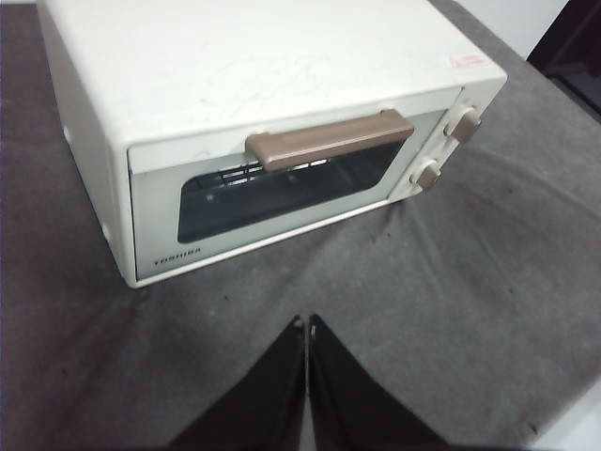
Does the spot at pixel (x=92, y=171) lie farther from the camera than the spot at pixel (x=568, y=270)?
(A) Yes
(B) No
B
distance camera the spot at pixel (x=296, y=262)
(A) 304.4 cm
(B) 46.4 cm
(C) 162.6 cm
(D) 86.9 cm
B
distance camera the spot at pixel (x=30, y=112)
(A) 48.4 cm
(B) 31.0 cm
A
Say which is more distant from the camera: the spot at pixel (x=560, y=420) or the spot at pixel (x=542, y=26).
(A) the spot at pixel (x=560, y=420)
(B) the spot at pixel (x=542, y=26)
B
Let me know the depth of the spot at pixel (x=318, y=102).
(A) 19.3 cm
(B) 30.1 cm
B
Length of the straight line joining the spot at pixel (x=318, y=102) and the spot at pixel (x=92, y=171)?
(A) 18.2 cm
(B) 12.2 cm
A
